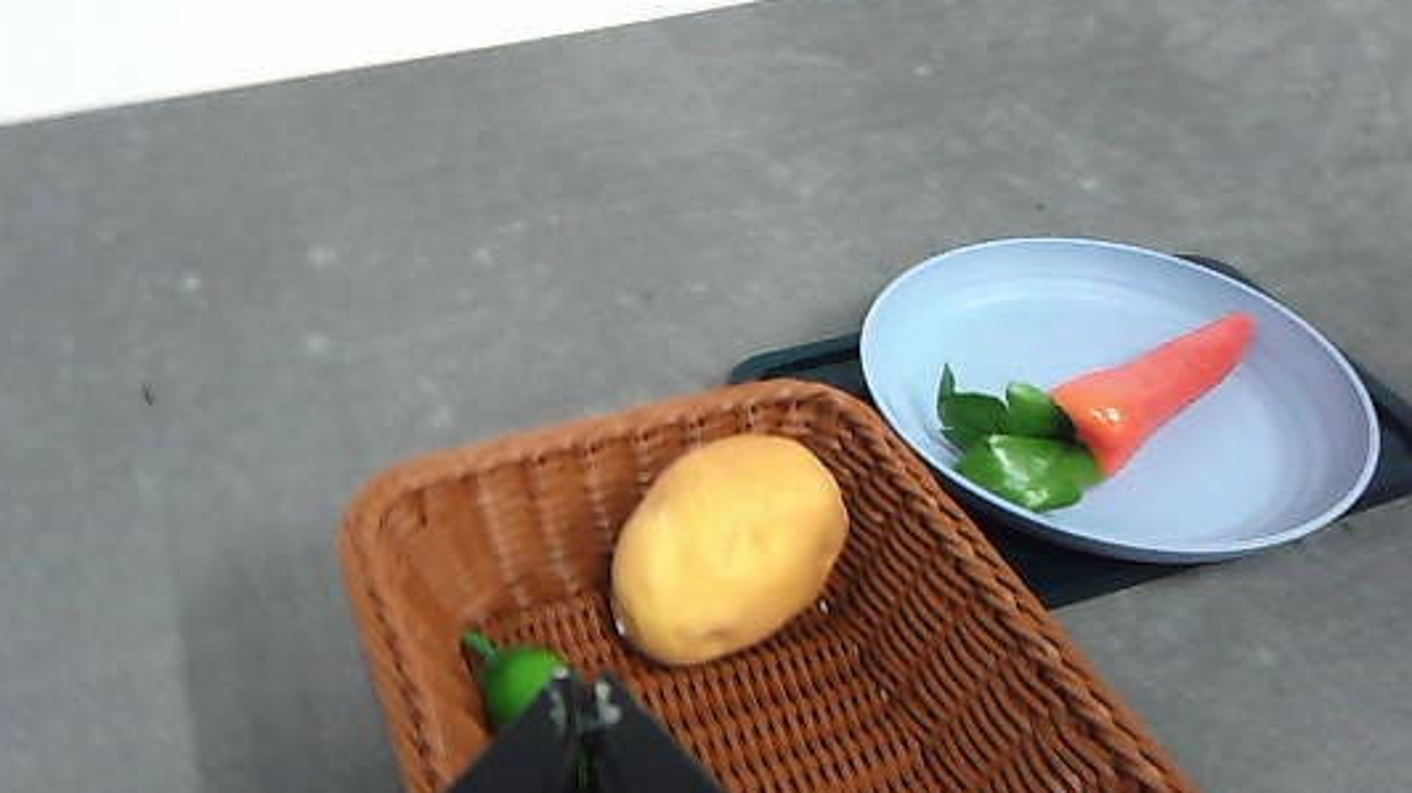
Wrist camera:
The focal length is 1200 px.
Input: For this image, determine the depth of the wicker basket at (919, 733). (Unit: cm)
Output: The wicker basket at (919, 733) sits about 38.7cm away.
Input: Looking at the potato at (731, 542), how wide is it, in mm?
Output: I'd say 83mm.
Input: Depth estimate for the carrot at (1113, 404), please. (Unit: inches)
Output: 18.8in.
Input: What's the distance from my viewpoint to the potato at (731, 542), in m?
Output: The camera is 0.376m from the potato at (731, 542).
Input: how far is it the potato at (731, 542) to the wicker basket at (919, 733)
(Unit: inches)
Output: It's about 3.5in.
